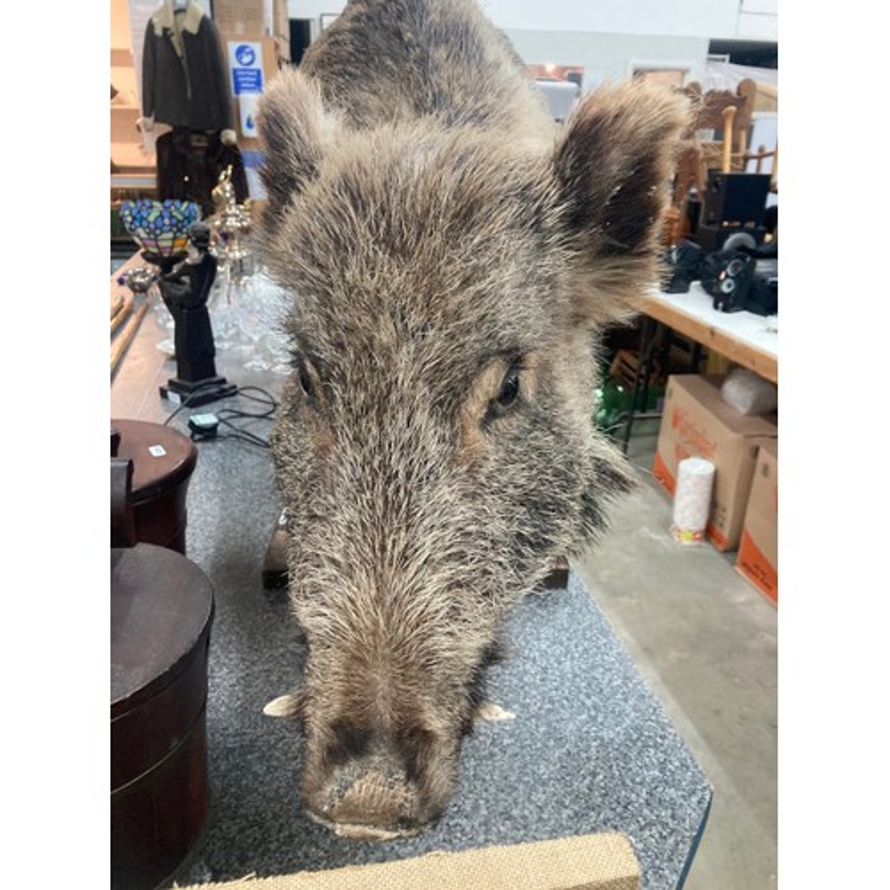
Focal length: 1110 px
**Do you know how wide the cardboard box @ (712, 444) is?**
0.51 m.

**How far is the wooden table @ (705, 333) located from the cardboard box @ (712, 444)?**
0.50 m.

